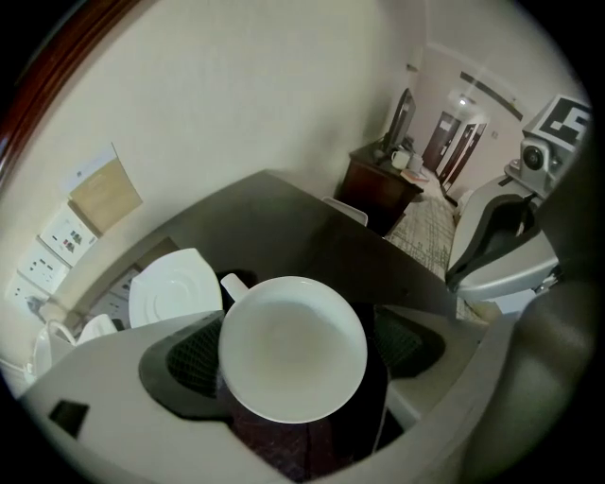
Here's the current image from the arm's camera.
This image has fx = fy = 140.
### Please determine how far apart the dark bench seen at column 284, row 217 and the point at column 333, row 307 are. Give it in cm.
Approx. 19.3 centimeters.

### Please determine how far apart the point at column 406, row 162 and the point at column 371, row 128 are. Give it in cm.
Approx. 42.3 centimeters.

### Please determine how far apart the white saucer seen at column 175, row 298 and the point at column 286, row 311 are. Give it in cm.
Approx. 15.8 centimeters.

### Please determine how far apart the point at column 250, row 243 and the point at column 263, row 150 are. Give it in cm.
Approx. 27.0 centimeters.

